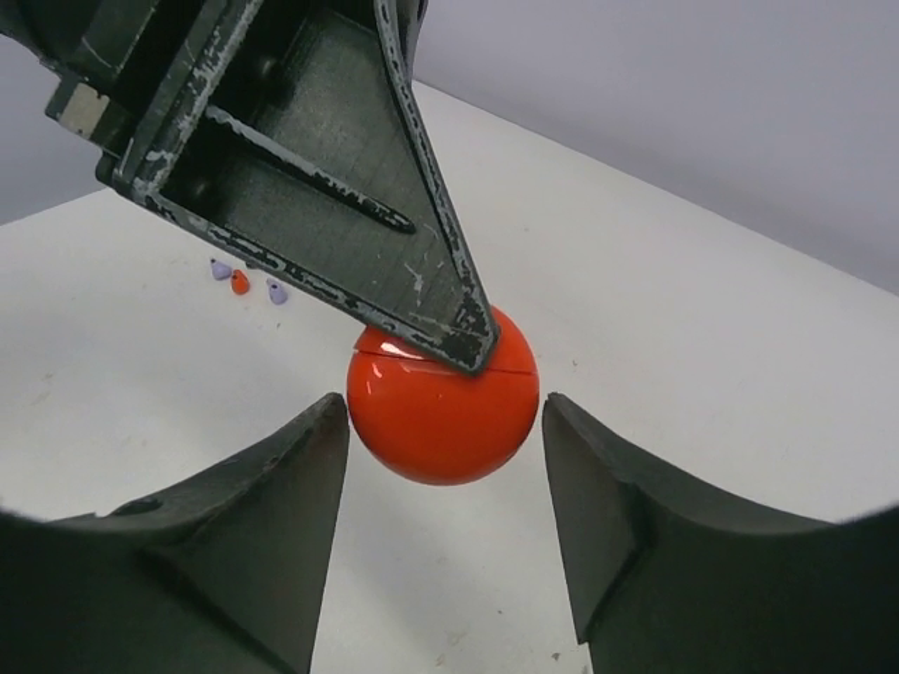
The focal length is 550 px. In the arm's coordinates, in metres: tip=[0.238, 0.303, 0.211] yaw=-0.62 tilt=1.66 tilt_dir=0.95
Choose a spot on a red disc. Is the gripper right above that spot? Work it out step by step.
Red disc: at (438, 424)
Spot straight below the gripper: (446, 405)
Offset right in the picture ≈ -0.002 m
Offset up in the picture ≈ -0.014 m
Picture right, in the arm's axes = (cos(yaw), sin(yaw)) = (cos(-0.62), sin(-0.62)) = (0.814, -0.581)
Picture up, in the arm's axes = (-sin(yaw), cos(yaw)) = (0.581, 0.814)
Move = offset right × picture right + offset up × picture up = -0.002 × (0.814, -0.581) + (-0.014) × (0.581, 0.814) = (-0.010, -0.010) m
Goal = tip + move = (0.238, 0.303) + (-0.010, -0.010) = (0.228, 0.293) m
Length of the move = √((-0.010)² + (-0.010)²) = 0.014 m
Lined up (within 0.02 m)? 0.014 < 0.02, so yes
